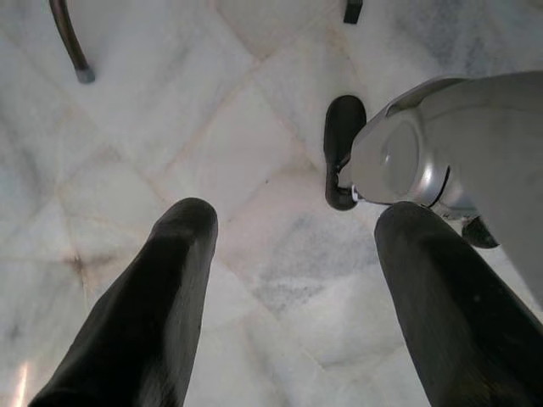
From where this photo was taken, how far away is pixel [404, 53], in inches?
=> 21.6 inches.
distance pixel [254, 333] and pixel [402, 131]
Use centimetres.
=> 52.6 centimetres.
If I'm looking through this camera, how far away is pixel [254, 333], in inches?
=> 26.3 inches.
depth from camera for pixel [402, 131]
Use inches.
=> 10.2 inches.
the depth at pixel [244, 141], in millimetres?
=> 591 millimetres.
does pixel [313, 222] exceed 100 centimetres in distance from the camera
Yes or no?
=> No.
